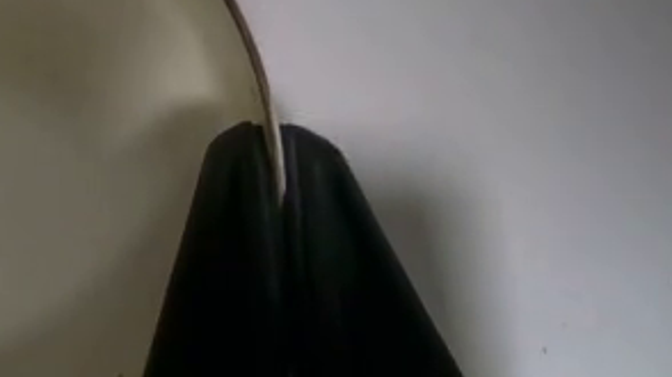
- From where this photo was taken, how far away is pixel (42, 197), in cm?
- 16.8 cm.
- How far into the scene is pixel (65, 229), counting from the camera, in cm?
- 16.7 cm.
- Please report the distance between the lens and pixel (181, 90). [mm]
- 164 mm.
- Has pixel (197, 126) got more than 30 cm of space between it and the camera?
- No.
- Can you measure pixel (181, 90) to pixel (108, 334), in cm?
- 5.8 cm.
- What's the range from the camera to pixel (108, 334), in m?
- 0.165 m.
